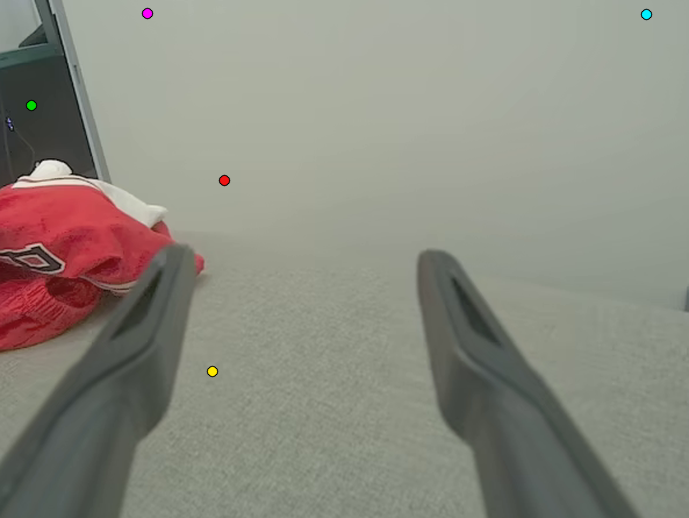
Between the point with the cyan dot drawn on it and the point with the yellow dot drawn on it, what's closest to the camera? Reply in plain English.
Of the point with the cyan dot drawn on it and the point with the yellow dot drawn on it, the lower depth value goes to the point with the yellow dot drawn on it.
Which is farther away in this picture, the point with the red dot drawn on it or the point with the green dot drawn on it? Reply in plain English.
Of the point with the red dot drawn on it and the point with the green dot drawn on it, the one farther from the camera is the point with the green dot drawn on it.
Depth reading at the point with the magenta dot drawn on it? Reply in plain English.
The range from the camera to the point with the magenta dot drawn on it is 84.9 centimeters.
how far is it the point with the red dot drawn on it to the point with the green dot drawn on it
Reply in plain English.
The estimated distance from the point with the green dot drawn on it to the point with the red dot drawn on it is 141.1 centimeters.
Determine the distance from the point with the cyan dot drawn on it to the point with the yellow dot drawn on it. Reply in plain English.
The 3D distance between the point with the cyan dot drawn on it and the point with the yellow dot drawn on it comes to 51.0 centimeters.
